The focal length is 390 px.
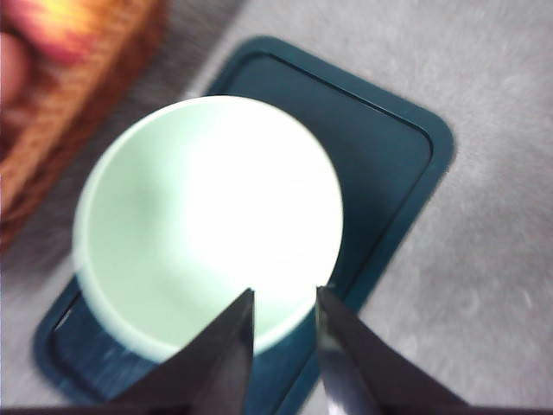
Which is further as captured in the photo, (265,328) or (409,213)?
(409,213)

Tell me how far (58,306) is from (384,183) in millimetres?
216

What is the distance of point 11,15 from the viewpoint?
23.5 centimetres

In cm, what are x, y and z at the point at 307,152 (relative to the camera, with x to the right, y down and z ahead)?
(1.1, -2.6, 18.5)

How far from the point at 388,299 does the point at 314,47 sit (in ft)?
0.563

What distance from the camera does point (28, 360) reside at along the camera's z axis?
24.6 cm

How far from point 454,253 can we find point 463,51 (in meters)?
0.130

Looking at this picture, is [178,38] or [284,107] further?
[178,38]

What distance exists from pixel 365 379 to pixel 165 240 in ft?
0.595

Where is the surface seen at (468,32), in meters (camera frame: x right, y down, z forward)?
(0.119, -0.112, 0.254)

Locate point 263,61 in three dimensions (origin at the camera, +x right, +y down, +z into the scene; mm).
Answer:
(-14, -98, 266)

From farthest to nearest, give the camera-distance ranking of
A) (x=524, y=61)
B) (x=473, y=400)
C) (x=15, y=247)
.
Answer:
(x=15, y=247), (x=524, y=61), (x=473, y=400)

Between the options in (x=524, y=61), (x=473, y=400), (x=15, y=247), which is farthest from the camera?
(x=15, y=247)

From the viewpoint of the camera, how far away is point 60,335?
9.59 inches

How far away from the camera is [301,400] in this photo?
0.703 feet

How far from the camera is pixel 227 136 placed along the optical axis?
0.213 m

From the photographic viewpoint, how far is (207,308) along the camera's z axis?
22.0cm

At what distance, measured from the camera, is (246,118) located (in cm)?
20.1

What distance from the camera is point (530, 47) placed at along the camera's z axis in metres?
0.246

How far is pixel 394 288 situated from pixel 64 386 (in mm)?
204

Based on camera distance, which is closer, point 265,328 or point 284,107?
point 265,328

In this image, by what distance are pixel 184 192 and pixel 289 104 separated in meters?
0.090

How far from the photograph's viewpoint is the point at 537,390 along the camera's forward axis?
0.673ft
